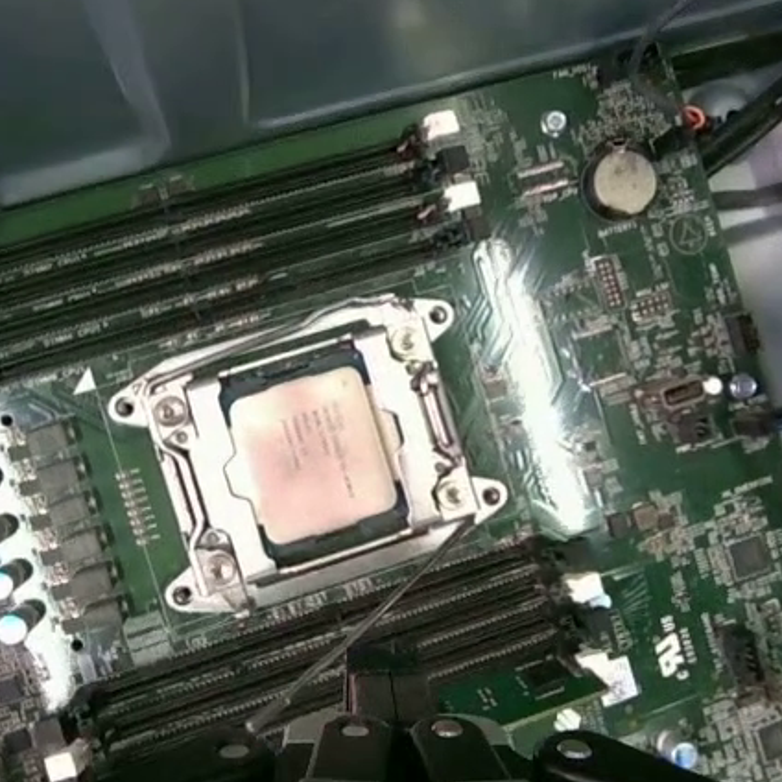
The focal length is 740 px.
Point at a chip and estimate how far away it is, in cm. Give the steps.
Pixel: (312, 473)
Opposite edges: (283, 382), (328, 532)
Span in the image = √((328 − 283)² + (532 − 382)²) = 157 px
Physical span ≈ 4.4 cm
Depth = focal length × physical span / span in the image = 740 × 4.4 / 157 = 20.7 cm
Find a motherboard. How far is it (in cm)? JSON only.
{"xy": [107, 447], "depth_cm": 20.6}
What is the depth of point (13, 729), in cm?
20.2
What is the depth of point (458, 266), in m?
0.219
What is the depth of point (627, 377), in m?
0.224
